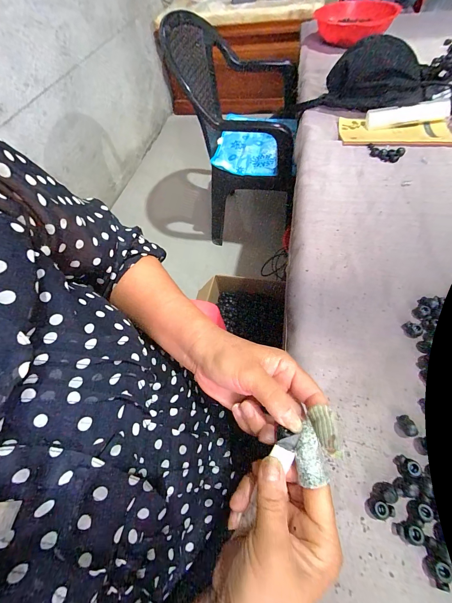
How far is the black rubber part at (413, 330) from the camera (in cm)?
32.7
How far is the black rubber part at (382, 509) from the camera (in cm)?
24.3
